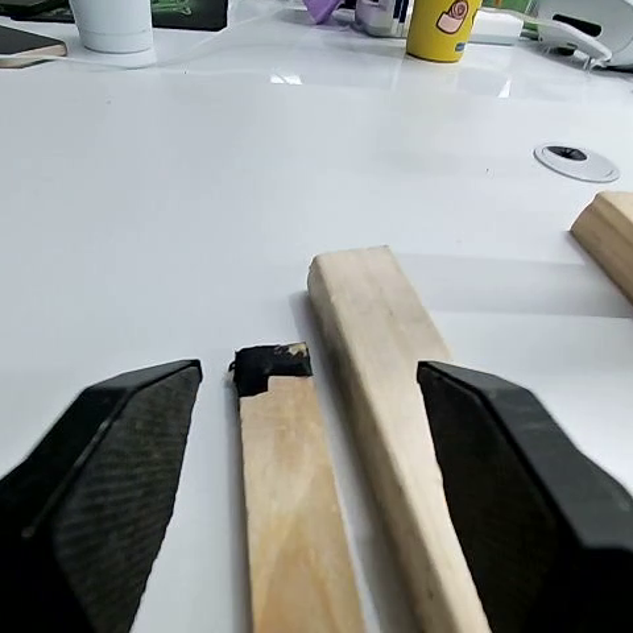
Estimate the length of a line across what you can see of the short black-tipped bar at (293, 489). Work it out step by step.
True size ≈ 2.5 cm
Opposite edges: (242, 494), (336, 486)
Size in pixels = √((336 − 242)² + (494 − 486)²) = 94 px
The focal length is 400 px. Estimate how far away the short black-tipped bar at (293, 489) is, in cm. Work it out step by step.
Distance = focal length × true size / size in pixels = 400 × 2.5 / 94 = 10.6 cm
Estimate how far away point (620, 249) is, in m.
0.192
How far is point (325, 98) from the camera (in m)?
0.340
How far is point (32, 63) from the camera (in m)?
0.340
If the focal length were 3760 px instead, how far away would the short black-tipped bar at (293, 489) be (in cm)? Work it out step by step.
Distance = focal length × true size / size in pixels = 3760 × 2.5 / 94 = 100.0 cm
